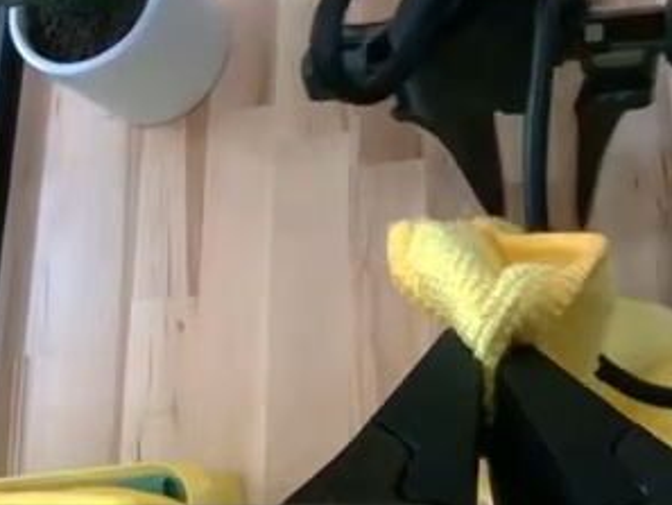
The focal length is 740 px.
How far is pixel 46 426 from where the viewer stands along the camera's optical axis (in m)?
0.451

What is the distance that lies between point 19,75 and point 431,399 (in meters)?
0.511

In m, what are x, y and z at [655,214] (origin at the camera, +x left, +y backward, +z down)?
(-0.162, -0.356, -0.019)

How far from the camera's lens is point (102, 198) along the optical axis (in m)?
0.474

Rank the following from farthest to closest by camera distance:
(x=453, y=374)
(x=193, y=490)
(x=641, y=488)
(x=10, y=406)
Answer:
(x=10, y=406) → (x=193, y=490) → (x=453, y=374) → (x=641, y=488)

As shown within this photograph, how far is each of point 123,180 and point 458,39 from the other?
0.284 meters

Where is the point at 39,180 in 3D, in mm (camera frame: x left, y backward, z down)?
(187, -494, -47)

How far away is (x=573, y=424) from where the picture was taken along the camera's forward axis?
7.2cm

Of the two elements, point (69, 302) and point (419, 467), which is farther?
point (69, 302)

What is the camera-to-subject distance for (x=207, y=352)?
1.400ft

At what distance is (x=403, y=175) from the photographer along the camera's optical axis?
0.408 meters

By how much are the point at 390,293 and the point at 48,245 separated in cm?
22.5

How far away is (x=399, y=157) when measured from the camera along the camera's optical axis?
412mm

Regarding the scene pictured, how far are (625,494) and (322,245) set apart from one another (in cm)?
36.0

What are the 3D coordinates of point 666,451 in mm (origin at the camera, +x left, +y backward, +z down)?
(-31, -65, 19)

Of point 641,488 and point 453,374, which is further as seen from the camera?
point 453,374

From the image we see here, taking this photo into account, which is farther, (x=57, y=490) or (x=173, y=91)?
(x=173, y=91)

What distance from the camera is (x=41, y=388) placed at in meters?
0.458

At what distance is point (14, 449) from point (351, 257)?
0.231 m

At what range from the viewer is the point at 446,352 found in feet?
0.307

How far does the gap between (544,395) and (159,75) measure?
388 millimetres

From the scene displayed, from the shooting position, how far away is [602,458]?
0.212 feet

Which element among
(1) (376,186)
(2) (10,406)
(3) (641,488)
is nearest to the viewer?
(3) (641,488)
